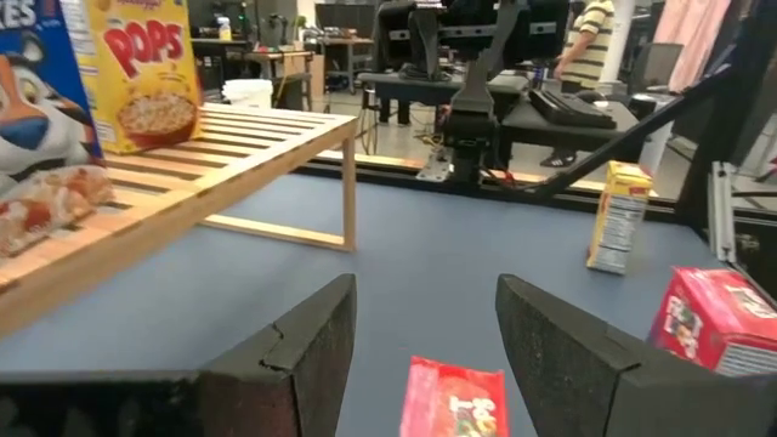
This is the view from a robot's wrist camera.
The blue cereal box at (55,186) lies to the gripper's left.
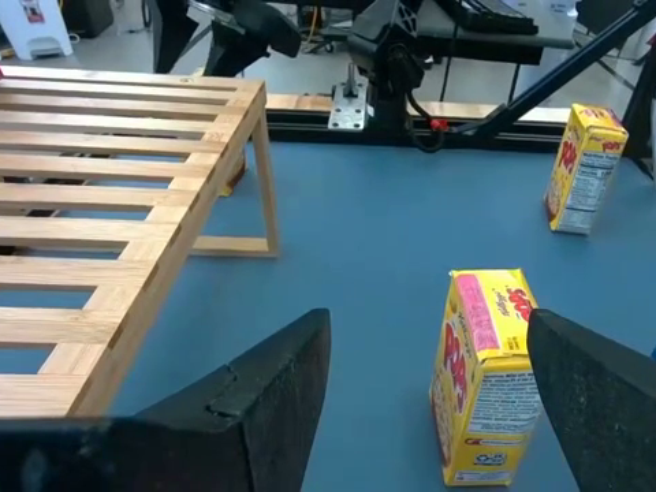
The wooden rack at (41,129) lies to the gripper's left.
